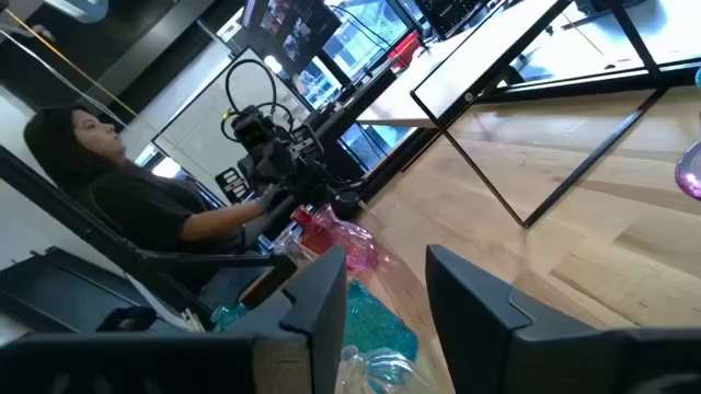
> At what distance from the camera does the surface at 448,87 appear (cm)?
Maybe 32.2 cm.
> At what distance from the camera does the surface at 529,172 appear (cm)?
Maybe 42.4 cm.
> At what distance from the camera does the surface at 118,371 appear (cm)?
Maybe 3.5 cm.
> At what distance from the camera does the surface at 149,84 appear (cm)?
Maybe 329.4 cm.
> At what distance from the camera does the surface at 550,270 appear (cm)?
Maybe 30.0 cm.
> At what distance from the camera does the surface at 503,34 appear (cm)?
Maybe 35.9 cm.
